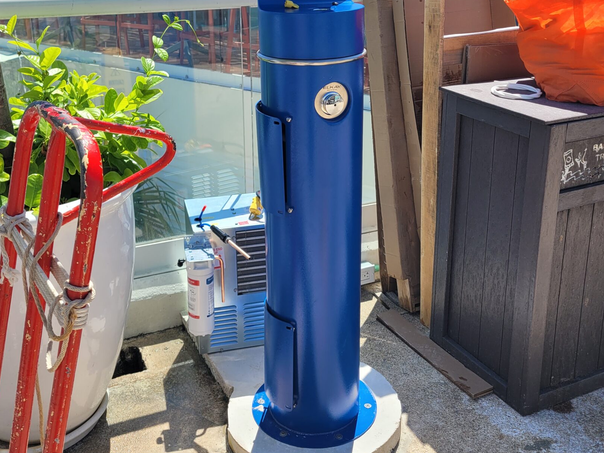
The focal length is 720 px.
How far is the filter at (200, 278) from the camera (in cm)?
226.0
